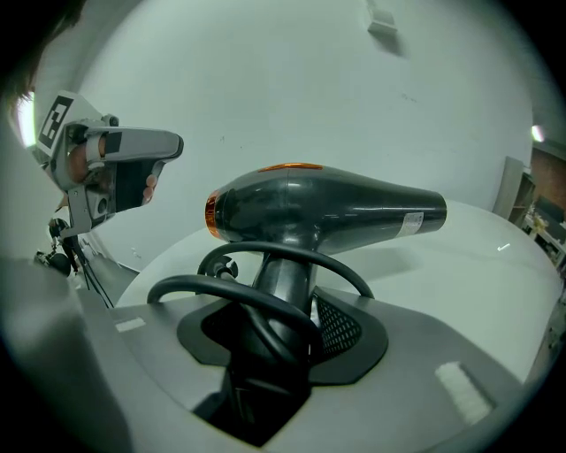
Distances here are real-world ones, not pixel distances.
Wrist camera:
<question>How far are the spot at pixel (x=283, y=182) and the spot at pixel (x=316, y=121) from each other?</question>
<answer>roughly 33.3 cm</answer>
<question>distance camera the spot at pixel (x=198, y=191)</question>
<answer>roughly 44.8 cm</answer>
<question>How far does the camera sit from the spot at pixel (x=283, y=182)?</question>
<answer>roughly 10.2 cm</answer>
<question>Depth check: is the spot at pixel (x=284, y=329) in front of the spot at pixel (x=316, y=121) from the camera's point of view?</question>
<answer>yes</answer>
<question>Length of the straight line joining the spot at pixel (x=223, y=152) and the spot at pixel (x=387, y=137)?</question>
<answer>roughly 50.5 cm</answer>
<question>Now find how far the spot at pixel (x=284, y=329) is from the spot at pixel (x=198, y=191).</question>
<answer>roughly 52.8 cm</answer>
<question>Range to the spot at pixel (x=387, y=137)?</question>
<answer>roughly 29.3 cm</answer>
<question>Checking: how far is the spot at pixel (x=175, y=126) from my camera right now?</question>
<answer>roughly 32.4 cm</answer>
